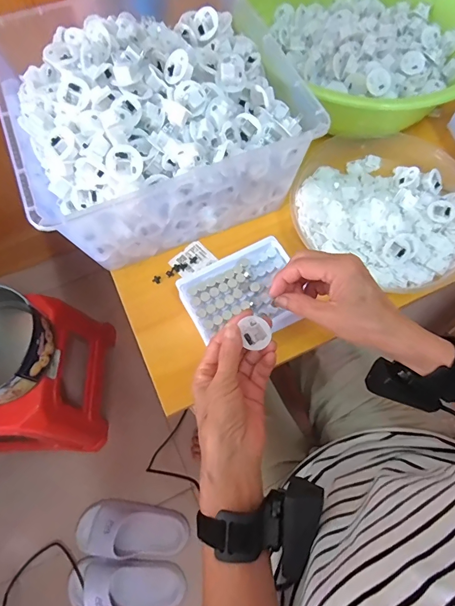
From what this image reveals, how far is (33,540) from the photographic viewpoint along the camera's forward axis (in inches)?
35.21

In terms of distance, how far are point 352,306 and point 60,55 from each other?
14.87 inches

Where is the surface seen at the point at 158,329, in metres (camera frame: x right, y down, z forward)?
(-0.082, 0.031, 0.451)

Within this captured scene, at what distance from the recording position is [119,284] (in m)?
0.474

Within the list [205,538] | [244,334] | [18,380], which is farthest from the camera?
[18,380]

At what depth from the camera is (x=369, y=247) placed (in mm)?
468

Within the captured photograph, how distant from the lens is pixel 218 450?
296mm

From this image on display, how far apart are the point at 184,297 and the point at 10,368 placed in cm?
49.0

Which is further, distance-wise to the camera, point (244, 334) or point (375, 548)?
point (244, 334)

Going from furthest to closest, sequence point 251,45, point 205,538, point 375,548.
1. point 251,45
2. point 205,538
3. point 375,548

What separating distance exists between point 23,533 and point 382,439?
0.884 meters

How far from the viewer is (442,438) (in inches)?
16.84

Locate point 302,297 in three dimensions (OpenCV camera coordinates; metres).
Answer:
(0.067, -0.005, 0.340)

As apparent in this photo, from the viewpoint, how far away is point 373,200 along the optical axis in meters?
0.487

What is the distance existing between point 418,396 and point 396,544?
16.2 centimetres

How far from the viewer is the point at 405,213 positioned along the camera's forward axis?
1.599ft

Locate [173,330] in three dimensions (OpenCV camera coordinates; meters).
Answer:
(-0.064, 0.033, 0.450)

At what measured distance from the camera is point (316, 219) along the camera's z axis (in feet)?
1.547

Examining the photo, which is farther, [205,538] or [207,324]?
[207,324]

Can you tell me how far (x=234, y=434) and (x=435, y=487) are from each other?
0.148m

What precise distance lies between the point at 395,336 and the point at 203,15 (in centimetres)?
39.8

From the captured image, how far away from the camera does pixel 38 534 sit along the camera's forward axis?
0.900 metres

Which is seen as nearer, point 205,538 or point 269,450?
point 205,538
